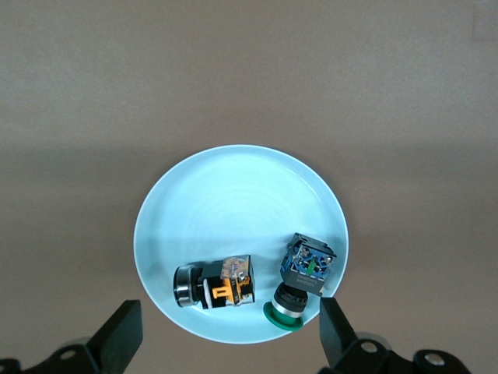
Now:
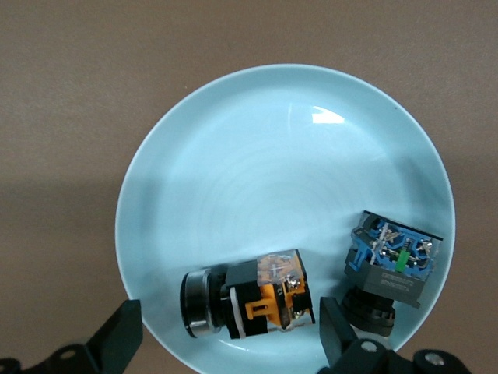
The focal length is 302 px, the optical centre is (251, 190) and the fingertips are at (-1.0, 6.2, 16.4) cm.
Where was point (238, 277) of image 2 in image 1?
[209, 272]
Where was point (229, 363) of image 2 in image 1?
[204, 324]
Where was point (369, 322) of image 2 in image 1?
[290, 304]
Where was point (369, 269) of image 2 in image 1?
[289, 272]
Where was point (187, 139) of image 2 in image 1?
[182, 182]
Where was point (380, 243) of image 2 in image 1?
[297, 257]
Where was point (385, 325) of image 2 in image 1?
[299, 305]
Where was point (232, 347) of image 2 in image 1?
[205, 314]
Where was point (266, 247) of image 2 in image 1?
[230, 252]
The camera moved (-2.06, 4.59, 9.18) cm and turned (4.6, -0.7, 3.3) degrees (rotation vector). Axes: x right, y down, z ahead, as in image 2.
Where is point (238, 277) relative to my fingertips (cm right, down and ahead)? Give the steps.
In image 1: (209, 272)
Lens distortion: small
Without the rotation = (209, 272) rotated by (-4.6, 0.7, -3.3) degrees = (217, 301)
Shift in y = 301 - 277 = 24 px
Pixels from centre = 301 - 190 = 111 px
Depth = (focal length · move down - pixels from centre · move ahead) / shift = (302 · 4.59 - 111 · 9.18) / 24 = (1386.18 - 1018.98) / 24 = 367.2 / 24 = 15.3 cm
Right of the camera = (x - centre x) · depth / focal length = (238 - 251) · 15.3 / 302 = -0.7 cm
Down from the camera = (y - centre y) · depth / focal length = (277 - 190) · 15.3 / 302 = 4.4 cm
From the fingertips = (right, down, depth) - fingertips = (-0.7, 4.4, 15.3) - (-1.0, 6.2, 16.4) = (0.3, -1.8, -1.1) cm
Between the fingers? no
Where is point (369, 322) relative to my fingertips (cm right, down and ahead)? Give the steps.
In image 1: (290, 304)
Lens distortion: small
Without the rotation = (290, 304) rotated by (-4.6, 0.7, -3.3) degrees = (303, 330)
Shift in x = 303 - 369 = -66 px
Pixels from centre = 303 - 251 = 52 px
Depth = (focal length · move right - pixels from centre · move ahead) / shift = (302 · (-2.06) - 52 · 9.18) / (-66) = (-622.12 - 477.36) / (-66) = -1099.48 / (-66) = 16.7 cm
Right of the camera = (x - centre x) · depth / focal length = (369 - 251) · 16.7 / 302 = 6.5 cm
Down from the camera = (y - centre y) · depth / focal length = (322 - 190) · 16.7 / 302 = 7.3 cm
From the fingertips = (right, down, depth) - fingertips = (6.5, 7.3, 16.7) - (-1.0, 6.2, 16.4) = (7.5, 1.1, 0.3) cm
Between the fingers? no
